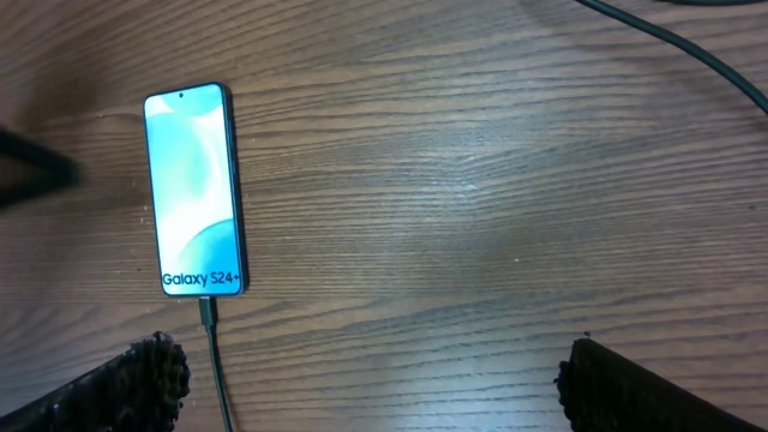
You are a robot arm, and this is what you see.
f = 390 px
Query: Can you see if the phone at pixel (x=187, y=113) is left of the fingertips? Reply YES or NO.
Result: YES
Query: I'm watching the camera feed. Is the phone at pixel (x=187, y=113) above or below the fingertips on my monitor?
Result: above
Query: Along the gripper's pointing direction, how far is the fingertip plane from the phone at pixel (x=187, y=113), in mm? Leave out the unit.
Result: 223
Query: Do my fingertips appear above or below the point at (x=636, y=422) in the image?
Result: above
